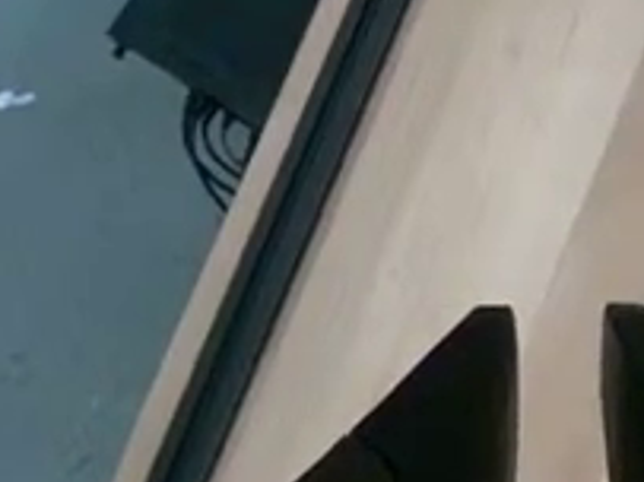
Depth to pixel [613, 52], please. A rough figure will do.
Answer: about 422 mm
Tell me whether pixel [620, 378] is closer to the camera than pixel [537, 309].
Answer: yes
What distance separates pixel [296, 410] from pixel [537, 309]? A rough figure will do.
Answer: about 109 mm
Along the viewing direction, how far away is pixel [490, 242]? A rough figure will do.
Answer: about 427 mm
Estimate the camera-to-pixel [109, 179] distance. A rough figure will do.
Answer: about 1468 mm
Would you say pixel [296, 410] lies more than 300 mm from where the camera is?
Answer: yes
